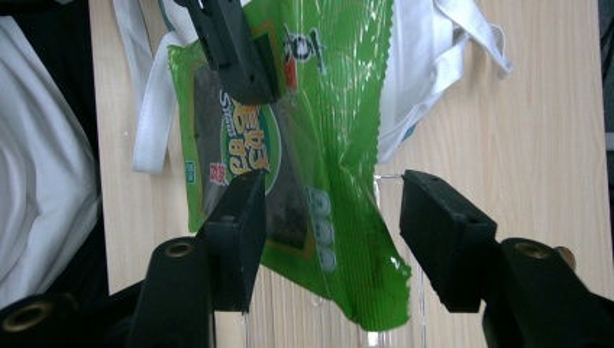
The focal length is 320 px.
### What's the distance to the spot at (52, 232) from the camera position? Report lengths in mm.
315

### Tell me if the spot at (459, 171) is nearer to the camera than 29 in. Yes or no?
yes

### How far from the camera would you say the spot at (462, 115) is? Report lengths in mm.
369

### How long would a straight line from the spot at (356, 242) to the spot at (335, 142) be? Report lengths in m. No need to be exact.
0.03

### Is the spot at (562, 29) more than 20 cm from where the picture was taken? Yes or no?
yes

